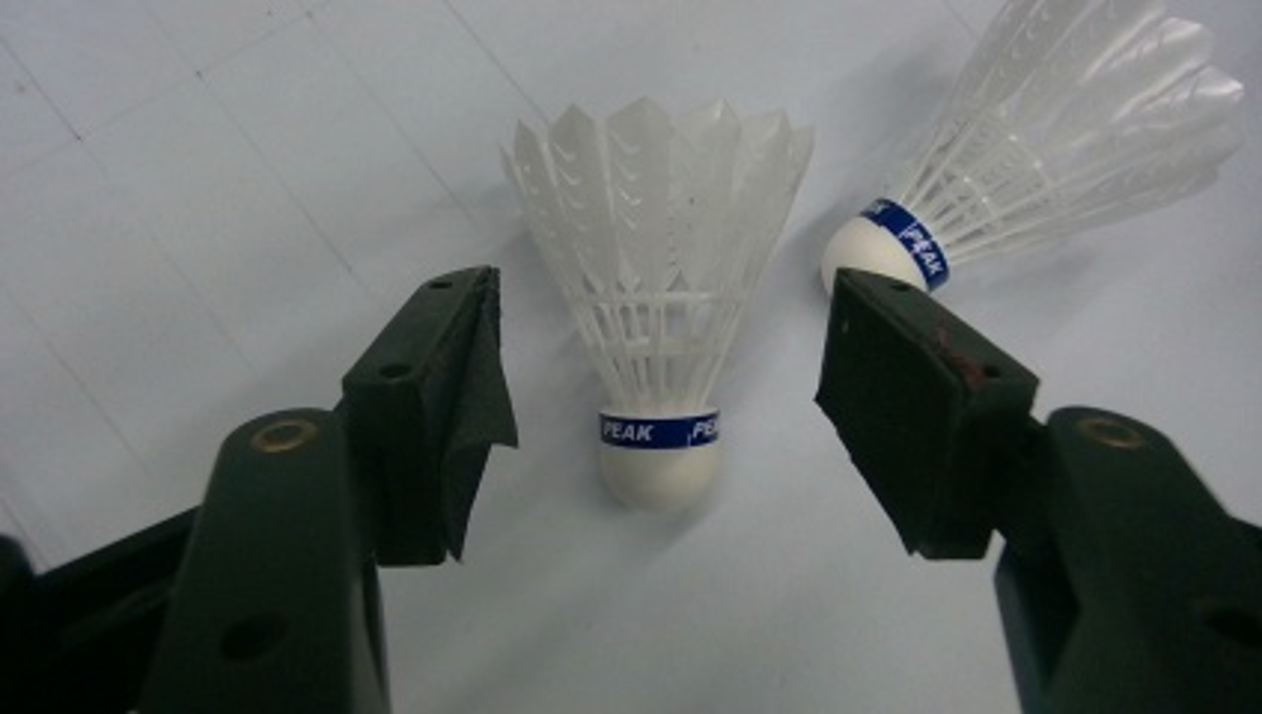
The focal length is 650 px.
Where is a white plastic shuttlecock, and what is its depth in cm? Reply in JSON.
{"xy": [1084, 132], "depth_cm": 13.2}
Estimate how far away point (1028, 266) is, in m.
0.177
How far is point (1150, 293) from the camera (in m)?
0.181
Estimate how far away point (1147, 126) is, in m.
0.130
